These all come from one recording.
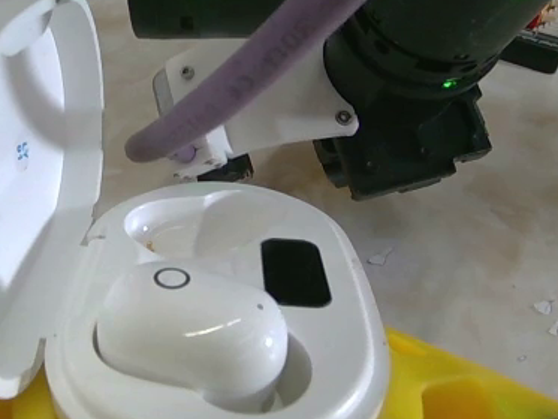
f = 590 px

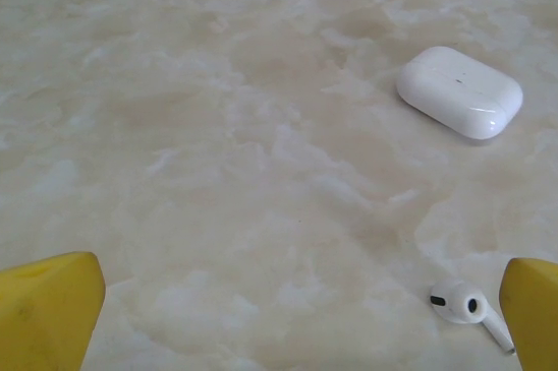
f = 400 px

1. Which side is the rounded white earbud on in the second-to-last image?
Left
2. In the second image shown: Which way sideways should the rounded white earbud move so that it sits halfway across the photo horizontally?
Left
